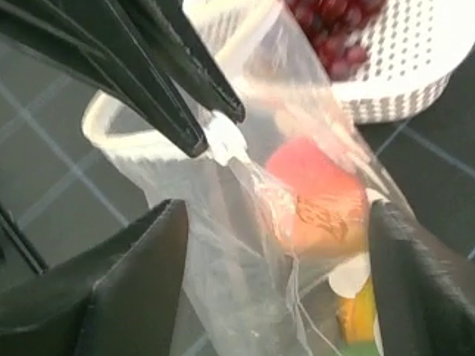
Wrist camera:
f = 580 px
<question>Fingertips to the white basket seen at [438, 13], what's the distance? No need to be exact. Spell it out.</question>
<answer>four hundred twenty-two millimetres</answer>
